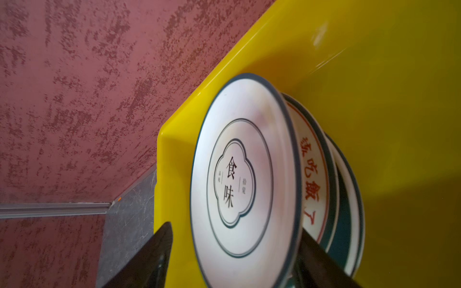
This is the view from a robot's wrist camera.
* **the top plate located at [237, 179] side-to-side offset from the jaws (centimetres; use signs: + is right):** 1.0
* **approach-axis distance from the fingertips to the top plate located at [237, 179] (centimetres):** 4.9
